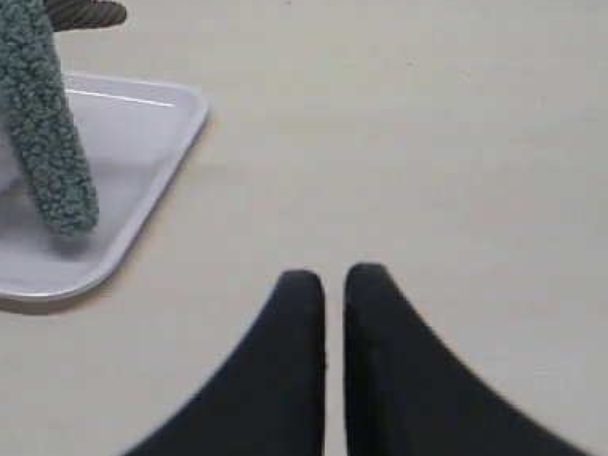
Which is closer: pixel (236, 442), the tray at (135, 181)?
Answer:
Pixel (236, 442)
depth check: pixel (368, 400) beyond pixel (496, 80)?
Answer:
No
Is the distance from the camera to pixel (538, 117) greater than the distance to pixel (420, 404)?
Answer:
Yes
From where the camera is, is pixel (436, 152) the more distant one compared to pixel (52, 12)?
Answer:
Yes
How far are the tray at (135, 181) and pixel (538, 117) from each other?
Answer:
25.4 cm
what is distance between pixel (236, 442) and pixel (496, 80)
Answer:
49.7 cm
